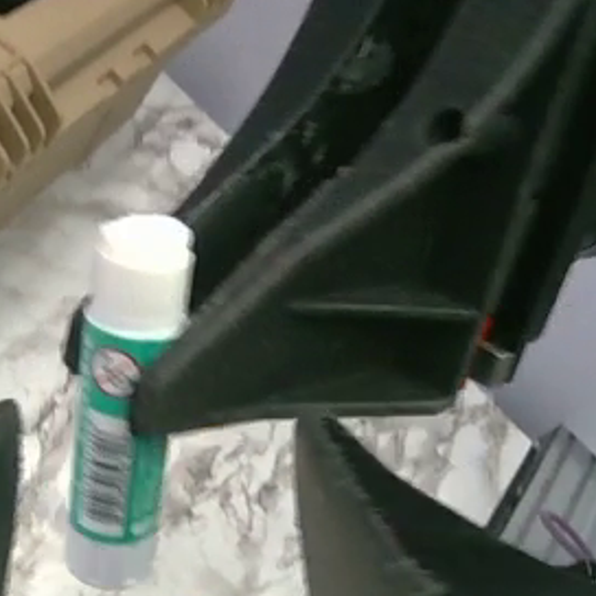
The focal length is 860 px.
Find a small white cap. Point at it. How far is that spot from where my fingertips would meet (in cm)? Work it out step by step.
Where the fingertips would meet: at (156, 424), depth: about 14.9 cm
Small white cap: at (141, 270), depth: about 15.2 cm
Ahead = object depth - fingertip depth = 15.2 - 14.9 = 0.3 cm
Right of the fingertips: about -0.3 cm
Down from the fingertips: about -2.7 cm
Straight-line distance = sqrt(ahead^2 + right^2 + down^2) = sqrt(0.3^2 + (-0.3)^2 + (-2.7)^2) = 2.7 cm
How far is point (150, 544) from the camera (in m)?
0.180
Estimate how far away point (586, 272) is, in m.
0.786
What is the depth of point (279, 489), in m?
0.662
